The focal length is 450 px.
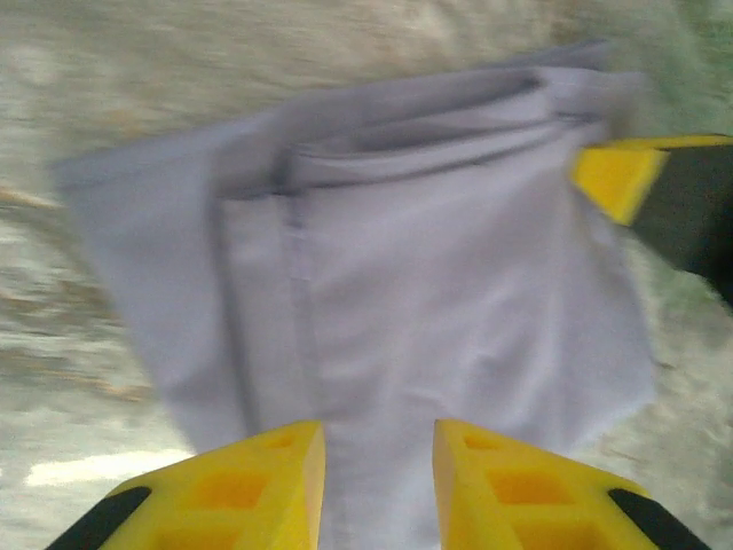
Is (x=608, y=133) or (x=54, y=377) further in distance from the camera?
(x=608, y=133)

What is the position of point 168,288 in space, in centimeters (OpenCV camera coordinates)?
(-6.9, 0.4, 15.3)

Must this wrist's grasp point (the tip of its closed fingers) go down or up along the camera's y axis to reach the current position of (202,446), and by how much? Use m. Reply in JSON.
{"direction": "down", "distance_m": 0.029}

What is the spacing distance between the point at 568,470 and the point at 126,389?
0.14m

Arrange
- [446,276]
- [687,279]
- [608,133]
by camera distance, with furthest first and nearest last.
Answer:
[687,279], [608,133], [446,276]

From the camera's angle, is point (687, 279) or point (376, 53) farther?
point (687, 279)

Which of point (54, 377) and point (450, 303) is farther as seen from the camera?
point (450, 303)

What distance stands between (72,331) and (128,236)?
3.5 cm

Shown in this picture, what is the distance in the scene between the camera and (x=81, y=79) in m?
0.13

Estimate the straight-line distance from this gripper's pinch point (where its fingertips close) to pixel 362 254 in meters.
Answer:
0.09

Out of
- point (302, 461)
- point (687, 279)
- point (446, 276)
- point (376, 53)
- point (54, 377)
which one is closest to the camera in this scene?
point (302, 461)

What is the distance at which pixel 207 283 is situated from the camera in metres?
0.16

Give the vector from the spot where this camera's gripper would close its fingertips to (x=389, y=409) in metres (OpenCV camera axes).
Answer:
(0.006, 0.023, 0.101)

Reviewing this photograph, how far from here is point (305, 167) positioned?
0.16 m

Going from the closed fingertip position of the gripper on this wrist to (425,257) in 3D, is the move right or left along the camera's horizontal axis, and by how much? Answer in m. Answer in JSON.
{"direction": "right", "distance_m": 0.021}

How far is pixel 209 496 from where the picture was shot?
2.73 inches

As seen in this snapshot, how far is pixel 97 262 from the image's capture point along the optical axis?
0.14 meters

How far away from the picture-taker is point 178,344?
0.16 m

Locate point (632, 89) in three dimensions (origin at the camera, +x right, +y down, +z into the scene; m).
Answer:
(0.144, -0.103, 0.246)

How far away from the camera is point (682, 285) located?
313 mm

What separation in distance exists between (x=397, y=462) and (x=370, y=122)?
0.478 ft

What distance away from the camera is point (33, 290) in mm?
134

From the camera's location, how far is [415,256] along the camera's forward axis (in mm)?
187

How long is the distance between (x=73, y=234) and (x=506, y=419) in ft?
0.65

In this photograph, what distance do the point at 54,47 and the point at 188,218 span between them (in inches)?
2.31

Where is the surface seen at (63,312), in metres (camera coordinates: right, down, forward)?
(-0.096, 0.011, 0.139)

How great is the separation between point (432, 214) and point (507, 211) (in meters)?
0.04
